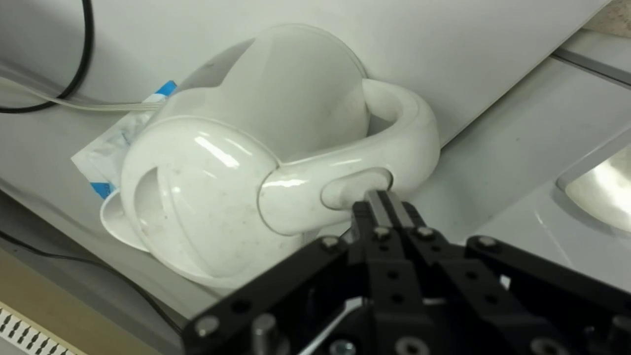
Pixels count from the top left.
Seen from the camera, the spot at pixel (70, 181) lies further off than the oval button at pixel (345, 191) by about 34.1 centimetres.
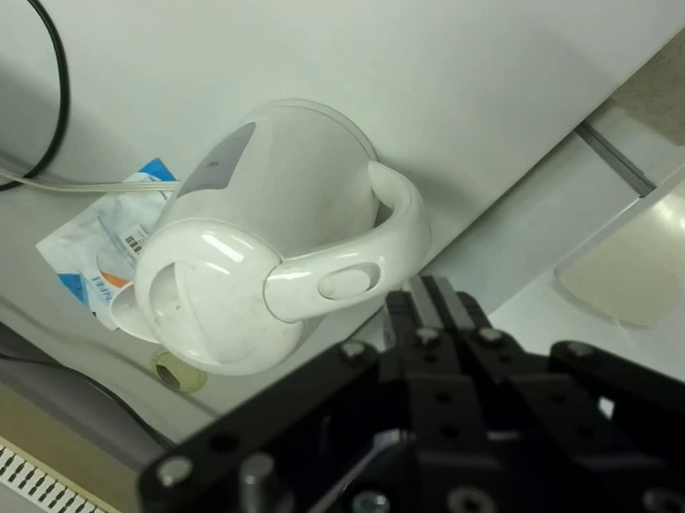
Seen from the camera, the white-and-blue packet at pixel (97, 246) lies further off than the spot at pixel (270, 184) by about 25.8 centimetres.
